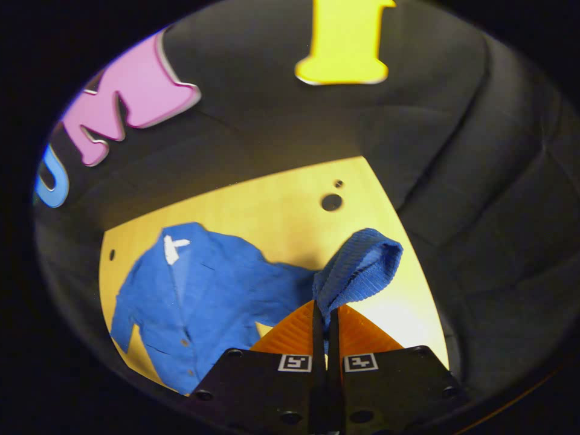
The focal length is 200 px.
Which is nearest the camera out of the yellow table at (263,211) and the blue buttoned cardigan at (196,296)?
blue buttoned cardigan
How far does the camera sit from the spot at pixel (391,119), in centimetres? Just the number.
34.1
please estimate depth for the spot at pixel (333,229)
(Unit: centimetres) Just the number.
41.2
Which is closest to the camera between the spot at pixel (245,326) and the spot at pixel (437,188)?
spot at pixel (245,326)
Estimate the true distance between the yellow table at (263,211) and the spot at pixel (245,326). (Unit: centimetres) Just the number.
29.8
what depth is the spot at pixel (438,341) at
(Unit: centimetres) Just the number.
22.3
